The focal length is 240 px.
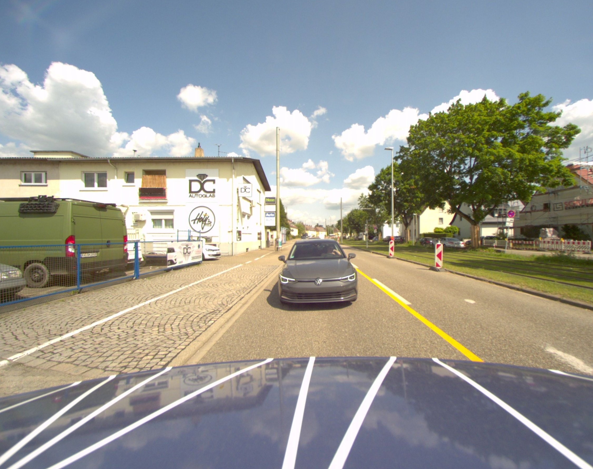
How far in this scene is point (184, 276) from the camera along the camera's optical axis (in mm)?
9772

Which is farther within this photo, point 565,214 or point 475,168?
point 565,214

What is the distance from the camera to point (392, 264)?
520 inches

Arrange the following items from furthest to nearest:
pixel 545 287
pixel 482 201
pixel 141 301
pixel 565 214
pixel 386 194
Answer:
pixel 386 194 → pixel 565 214 → pixel 482 201 → pixel 545 287 → pixel 141 301

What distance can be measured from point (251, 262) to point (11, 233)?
9698mm

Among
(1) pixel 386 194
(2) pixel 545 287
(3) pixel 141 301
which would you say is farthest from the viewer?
(1) pixel 386 194

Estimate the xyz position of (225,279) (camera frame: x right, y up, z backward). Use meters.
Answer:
(-2.60, -1.70, -9.13)

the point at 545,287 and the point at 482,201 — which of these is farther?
the point at 482,201

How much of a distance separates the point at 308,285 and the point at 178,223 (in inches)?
655

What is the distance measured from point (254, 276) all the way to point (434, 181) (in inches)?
836

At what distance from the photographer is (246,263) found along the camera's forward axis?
14719 millimetres

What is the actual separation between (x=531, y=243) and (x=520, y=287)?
24358mm

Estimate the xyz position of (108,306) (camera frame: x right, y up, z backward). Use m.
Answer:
(-4.35, -1.67, -5.88)

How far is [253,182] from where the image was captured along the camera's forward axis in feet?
76.7

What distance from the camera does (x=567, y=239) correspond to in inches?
841

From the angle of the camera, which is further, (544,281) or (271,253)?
(271,253)

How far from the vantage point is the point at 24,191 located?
1949cm

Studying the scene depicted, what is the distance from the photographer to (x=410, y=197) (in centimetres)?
3591

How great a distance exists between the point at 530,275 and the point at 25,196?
3202cm

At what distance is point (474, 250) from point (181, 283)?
23.7 m

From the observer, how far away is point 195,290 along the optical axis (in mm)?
7441

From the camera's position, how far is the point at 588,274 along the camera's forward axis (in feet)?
30.0

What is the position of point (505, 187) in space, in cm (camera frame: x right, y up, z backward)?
(1911, 423, -2054)
